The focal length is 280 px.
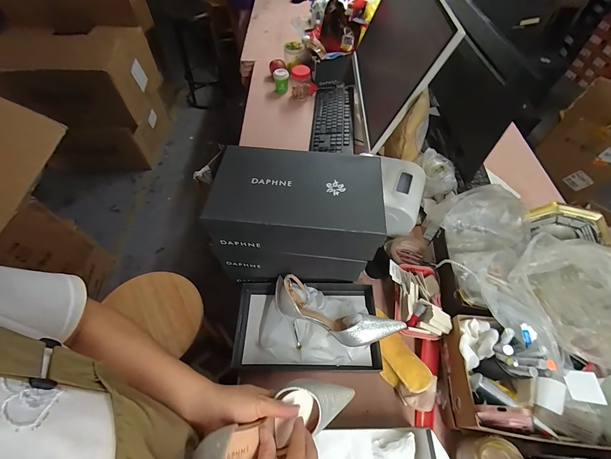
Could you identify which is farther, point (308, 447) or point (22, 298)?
point (308, 447)

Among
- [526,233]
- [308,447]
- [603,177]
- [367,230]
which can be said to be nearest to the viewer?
[308,447]

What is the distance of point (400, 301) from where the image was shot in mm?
610

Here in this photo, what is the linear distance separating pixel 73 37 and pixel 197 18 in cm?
64.4

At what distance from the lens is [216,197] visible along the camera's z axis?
18.97 inches

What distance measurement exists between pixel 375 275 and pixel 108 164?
63.34 inches

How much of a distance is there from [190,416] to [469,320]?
500mm

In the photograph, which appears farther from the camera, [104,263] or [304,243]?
[104,263]

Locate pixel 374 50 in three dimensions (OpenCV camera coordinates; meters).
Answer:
(0.270, -0.695, 1.102)

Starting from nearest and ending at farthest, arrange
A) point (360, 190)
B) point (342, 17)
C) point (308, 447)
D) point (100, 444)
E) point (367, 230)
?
point (100, 444) → point (308, 447) → point (367, 230) → point (360, 190) → point (342, 17)

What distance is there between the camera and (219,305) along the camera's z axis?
1.379 metres

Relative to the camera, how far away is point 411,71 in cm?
108.2

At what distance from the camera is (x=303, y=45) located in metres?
1.164

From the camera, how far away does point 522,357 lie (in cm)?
49.1

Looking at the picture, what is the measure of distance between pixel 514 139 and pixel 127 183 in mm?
1799

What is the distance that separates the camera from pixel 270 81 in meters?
1.153

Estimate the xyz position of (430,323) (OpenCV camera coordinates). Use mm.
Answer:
(247, 186, 560)

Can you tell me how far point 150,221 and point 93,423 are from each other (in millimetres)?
1571

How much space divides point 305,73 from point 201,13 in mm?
1044

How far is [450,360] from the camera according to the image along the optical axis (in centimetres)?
55.8

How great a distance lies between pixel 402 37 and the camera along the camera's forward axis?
1.046 meters

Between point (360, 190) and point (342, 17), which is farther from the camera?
point (342, 17)

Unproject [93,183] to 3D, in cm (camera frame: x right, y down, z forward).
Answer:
(-113.4, -24.6, 151.4)
